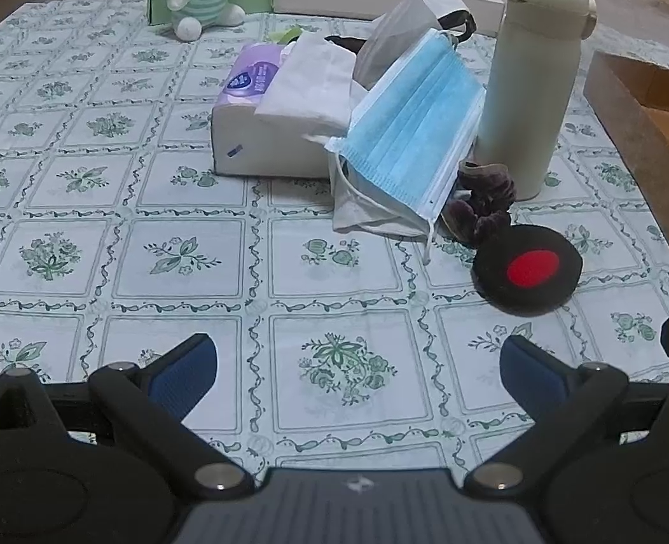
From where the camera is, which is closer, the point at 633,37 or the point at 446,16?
the point at 446,16

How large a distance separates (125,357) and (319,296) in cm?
12.1

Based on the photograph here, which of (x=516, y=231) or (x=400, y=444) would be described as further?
(x=516, y=231)

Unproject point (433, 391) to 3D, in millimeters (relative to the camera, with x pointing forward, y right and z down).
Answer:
(248, 53, 66)

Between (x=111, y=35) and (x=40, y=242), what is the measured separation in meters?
0.41

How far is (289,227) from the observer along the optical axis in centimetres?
32.7

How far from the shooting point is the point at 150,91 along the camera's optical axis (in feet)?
1.46

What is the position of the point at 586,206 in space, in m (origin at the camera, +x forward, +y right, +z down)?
(0.365, 0.216, -0.053)

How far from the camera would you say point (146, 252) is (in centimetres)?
29.8

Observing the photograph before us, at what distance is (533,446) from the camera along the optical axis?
68 mm

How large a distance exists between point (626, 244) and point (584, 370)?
11.87 inches

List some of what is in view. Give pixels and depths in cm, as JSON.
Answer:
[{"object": "tall cream flask", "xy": [535, 77], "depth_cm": 29.3}, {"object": "blue face mask", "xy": [414, 128], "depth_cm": 34.1}, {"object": "dark purple scrunchie", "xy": [481, 201], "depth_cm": 32.1}, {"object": "tissue pack", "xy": [271, 121], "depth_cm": 30.9}]

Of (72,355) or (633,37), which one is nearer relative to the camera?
(72,355)

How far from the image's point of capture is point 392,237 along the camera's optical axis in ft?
1.08

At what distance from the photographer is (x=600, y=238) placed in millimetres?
337

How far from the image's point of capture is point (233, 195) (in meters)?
0.34

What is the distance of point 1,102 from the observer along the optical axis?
0.42m

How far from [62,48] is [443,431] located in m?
0.64
